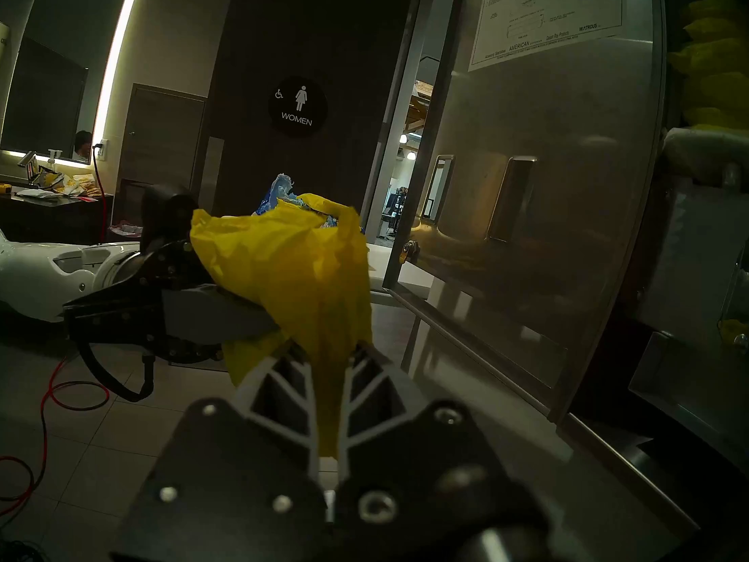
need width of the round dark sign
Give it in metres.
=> 0.3 m.
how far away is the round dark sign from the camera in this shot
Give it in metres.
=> 1.6 m.
